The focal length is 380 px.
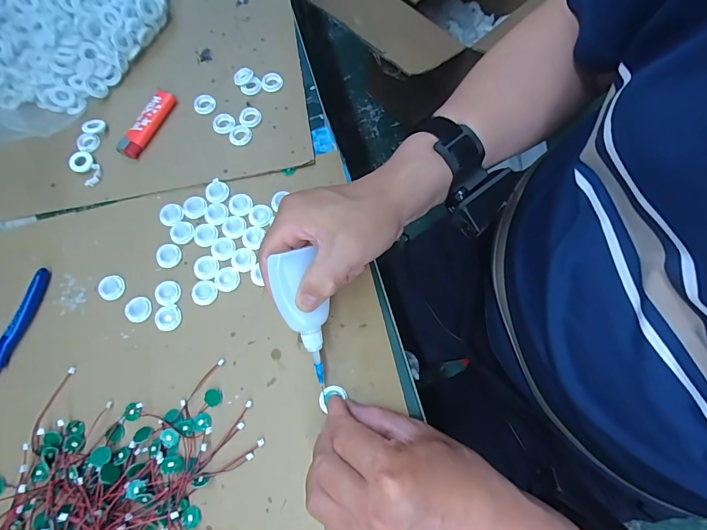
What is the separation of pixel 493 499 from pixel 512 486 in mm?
19

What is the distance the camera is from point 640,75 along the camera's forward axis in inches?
9.74

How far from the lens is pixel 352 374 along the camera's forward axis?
323 millimetres

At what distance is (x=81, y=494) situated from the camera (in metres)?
0.290

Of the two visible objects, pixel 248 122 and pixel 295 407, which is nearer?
pixel 295 407

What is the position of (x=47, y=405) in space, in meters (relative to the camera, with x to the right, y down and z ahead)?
(-0.261, 0.120, 0.323)

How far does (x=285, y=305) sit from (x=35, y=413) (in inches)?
9.41

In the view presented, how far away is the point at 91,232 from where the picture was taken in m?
0.373

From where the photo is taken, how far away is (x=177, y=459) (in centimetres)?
30.5

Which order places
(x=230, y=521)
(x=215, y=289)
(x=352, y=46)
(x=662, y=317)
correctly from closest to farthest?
1. (x=662, y=317)
2. (x=230, y=521)
3. (x=215, y=289)
4. (x=352, y=46)

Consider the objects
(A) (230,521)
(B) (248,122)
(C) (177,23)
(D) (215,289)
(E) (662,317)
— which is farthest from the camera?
(C) (177,23)

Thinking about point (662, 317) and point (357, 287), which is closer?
point (662, 317)

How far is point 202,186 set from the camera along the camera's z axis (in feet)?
1.251

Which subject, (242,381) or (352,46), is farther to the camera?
(352,46)

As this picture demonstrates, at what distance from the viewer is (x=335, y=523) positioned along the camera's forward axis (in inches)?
9.63

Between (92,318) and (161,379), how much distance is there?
9.2 cm

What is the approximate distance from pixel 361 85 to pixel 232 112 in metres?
1.011

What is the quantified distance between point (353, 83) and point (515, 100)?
1121 mm

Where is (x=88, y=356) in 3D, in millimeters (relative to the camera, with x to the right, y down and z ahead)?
(-237, 82, 338)

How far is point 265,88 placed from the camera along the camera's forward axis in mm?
413

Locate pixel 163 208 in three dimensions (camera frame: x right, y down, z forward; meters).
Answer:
(-0.187, -0.056, 0.372)

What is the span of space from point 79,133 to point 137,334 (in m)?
0.230

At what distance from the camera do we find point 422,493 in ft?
0.745
